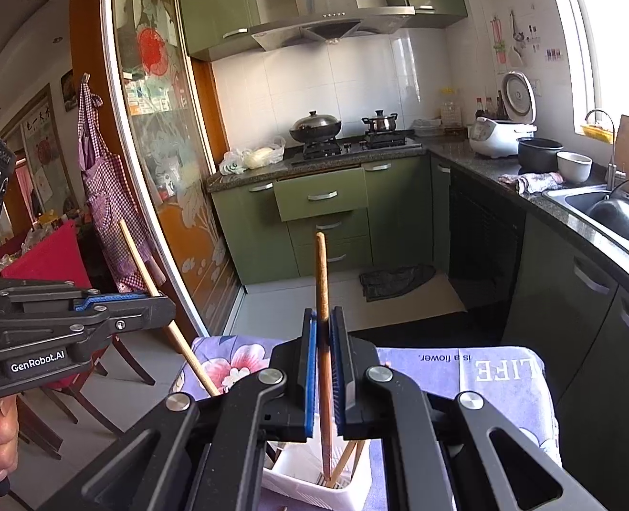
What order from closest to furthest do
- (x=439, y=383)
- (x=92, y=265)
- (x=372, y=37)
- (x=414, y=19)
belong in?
(x=439, y=383), (x=414, y=19), (x=372, y=37), (x=92, y=265)

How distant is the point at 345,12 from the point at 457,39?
893 mm

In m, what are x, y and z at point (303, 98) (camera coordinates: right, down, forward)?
(-0.082, -1.109, 1.864)

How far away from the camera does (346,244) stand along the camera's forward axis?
1787mm

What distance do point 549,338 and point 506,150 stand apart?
0.82m

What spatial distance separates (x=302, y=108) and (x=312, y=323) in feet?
6.82

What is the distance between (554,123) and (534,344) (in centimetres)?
105.8

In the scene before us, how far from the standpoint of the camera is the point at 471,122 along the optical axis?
1.69 metres

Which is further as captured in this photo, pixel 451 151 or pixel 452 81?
pixel 452 81

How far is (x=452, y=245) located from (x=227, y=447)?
61.78 inches

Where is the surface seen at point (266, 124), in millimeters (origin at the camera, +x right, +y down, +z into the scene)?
(-348, -942, 1951)

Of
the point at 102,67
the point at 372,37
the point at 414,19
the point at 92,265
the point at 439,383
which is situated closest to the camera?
the point at 439,383

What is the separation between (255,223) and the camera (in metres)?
1.72

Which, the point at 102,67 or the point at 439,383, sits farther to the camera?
the point at 102,67

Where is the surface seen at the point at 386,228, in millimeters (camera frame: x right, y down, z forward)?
(434, -160, 1729)

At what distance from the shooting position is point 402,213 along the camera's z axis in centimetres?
167.2

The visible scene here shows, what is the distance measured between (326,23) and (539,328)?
1.78 meters

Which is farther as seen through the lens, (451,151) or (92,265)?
(92,265)

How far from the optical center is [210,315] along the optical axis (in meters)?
1.50

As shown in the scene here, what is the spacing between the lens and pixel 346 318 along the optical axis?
5.432ft

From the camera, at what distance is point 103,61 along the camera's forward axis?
0.77 m

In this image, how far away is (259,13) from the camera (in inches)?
59.70

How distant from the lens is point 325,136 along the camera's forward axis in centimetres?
167.0
